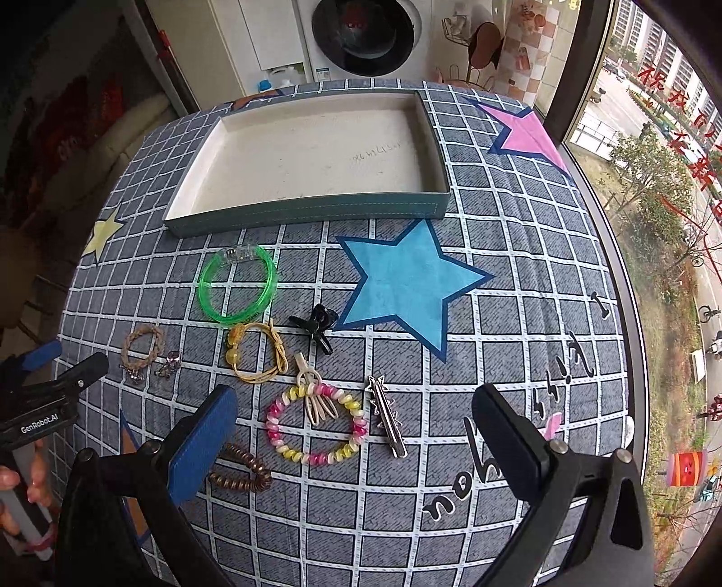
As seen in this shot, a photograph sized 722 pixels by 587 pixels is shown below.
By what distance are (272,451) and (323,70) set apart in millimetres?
1545

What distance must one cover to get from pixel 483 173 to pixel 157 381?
0.403 metres

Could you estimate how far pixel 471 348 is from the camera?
201mm

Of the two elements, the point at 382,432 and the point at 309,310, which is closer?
the point at 382,432

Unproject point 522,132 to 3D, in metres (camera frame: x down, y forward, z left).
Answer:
(-0.260, 0.291, -0.250)

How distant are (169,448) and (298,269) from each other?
0.191 metres

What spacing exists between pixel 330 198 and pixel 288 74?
1415mm

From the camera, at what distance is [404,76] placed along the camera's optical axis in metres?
1.020

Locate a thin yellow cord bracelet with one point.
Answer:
(257, 350)

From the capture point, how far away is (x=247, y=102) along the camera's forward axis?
1.198 feet

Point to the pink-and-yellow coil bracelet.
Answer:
[316,425]

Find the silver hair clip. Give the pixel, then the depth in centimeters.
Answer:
(388, 416), 18.4 centimeters

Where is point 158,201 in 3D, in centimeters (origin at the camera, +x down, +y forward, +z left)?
(-15.3, 30.3, 27.8)

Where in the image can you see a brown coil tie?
[242, 474]

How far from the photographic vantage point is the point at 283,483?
17.8 centimetres

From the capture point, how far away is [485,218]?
0.788 ft

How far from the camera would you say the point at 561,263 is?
21.7 centimetres

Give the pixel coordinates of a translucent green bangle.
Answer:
(237, 285)

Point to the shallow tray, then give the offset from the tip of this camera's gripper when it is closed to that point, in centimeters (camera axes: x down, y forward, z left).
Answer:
(312, 154), offset (-21.7, 15.8, 4.9)

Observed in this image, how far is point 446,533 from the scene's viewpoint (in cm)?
15.2

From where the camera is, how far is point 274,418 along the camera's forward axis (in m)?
0.186

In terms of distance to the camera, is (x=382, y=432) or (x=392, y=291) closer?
(x=382, y=432)
